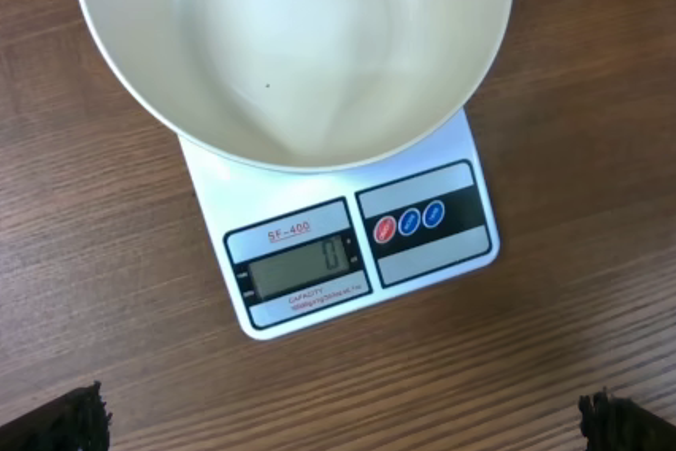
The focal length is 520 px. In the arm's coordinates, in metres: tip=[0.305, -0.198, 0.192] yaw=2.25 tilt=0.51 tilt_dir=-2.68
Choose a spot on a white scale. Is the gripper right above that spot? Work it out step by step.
White scale: at (334, 242)
Going straight down, the gripper lands at: (315, 312)
Gap right in the picture ~ 0.009 m
Gap up in the picture ~ 0.038 m
Picture right, in the arm's axes = (cos(yaw), sin(yaw)) = (cos(2.25), sin(2.25)) = (-0.628, 0.778)
Picture up, in the arm's axes = (-sin(yaw), cos(yaw)) = (-0.778, -0.628)
Move = gap right * picture right + gap up * picture up = 0.009 * (-0.628, 0.778) + 0.038 * (-0.778, -0.628) = (-0.035, -0.017) m
New position = tip + move = (0.305, -0.198) + (-0.035, -0.017) = (0.270, -0.215) m
Length of the move = sqrt((-0.035)**2 + (-0.017)**2) = 0.039 m
Lined up (within 0.02 m)? 0.039 >= 0.02, so no
